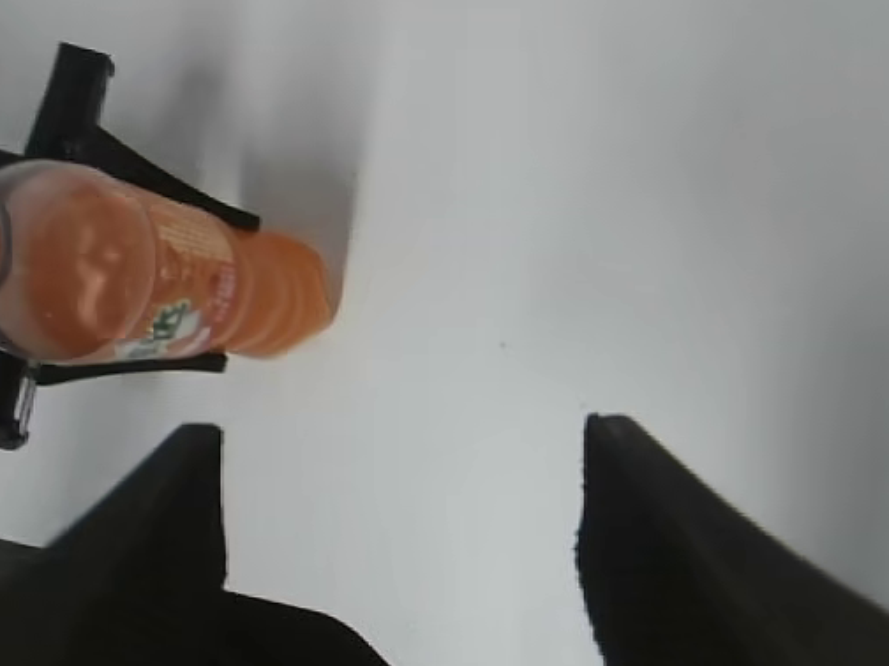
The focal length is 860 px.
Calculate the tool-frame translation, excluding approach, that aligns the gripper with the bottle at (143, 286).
left: 7.5cm, then down: 2.9cm

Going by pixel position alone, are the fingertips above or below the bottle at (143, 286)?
below

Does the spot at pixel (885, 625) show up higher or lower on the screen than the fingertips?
lower

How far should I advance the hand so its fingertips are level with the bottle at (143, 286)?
14.2cm

